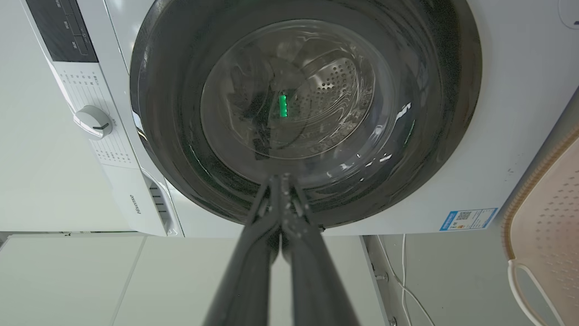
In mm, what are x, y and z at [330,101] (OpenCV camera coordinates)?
(68, -106, 470)

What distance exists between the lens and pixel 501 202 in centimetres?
60.4

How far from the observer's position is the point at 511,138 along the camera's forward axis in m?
0.505

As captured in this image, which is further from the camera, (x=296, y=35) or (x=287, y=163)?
(x=287, y=163)

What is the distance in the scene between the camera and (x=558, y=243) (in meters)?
0.449

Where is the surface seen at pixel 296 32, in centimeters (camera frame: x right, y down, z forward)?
(0.8, -17.0, 35.5)

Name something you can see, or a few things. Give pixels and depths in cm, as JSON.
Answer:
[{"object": "basket", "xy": [559, 215], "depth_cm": 43.6}]

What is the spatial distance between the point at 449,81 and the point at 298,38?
0.214 metres

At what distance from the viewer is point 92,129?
0.436m

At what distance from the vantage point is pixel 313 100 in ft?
1.532

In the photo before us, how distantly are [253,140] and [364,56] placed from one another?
22.8cm

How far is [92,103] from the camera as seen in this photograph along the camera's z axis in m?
0.424

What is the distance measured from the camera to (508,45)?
401 millimetres

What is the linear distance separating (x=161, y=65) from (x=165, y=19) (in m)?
0.059

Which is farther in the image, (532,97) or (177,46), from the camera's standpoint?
(532,97)

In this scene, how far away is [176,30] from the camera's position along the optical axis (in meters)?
0.311

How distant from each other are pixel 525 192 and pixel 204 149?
50.6 cm
